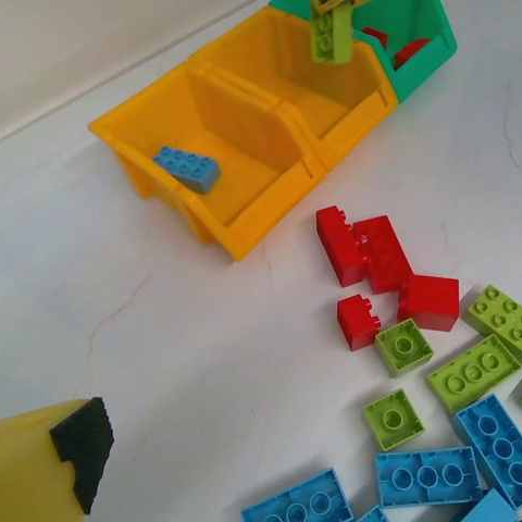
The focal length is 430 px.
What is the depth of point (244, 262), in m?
0.387
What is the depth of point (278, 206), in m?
0.375
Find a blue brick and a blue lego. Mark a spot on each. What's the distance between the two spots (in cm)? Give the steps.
Blue brick: pixel (509, 467), depth: about 26.9 cm
Blue lego: pixel (422, 477), depth: about 27.2 cm
Gap in the image plane: about 5.5 cm
Depth gap = 27.2 - 26.9 = 0.3 cm
Straight-line distance = sqrt(gap in the image plane^2 + depth gap^2) = sqrt(5.5^2 + 0.3^2) = 5.5 cm
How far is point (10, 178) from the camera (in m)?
0.461
